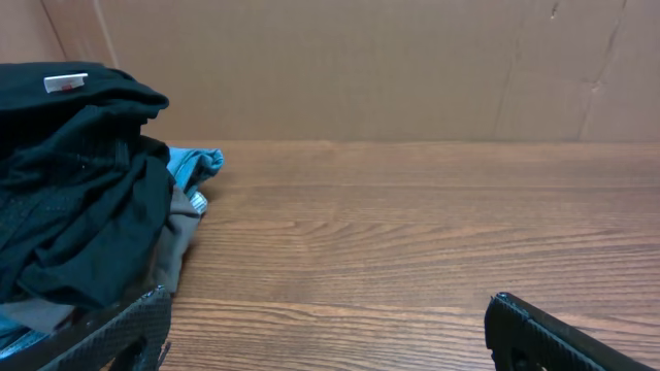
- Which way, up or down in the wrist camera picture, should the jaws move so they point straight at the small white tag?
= up
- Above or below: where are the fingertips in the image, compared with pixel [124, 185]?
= below
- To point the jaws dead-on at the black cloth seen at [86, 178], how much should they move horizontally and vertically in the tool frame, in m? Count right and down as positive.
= [-0.178, 0.029]
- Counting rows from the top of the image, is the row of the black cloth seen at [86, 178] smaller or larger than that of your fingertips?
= smaller
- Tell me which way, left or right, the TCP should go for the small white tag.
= left
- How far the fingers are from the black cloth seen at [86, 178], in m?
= 0.233
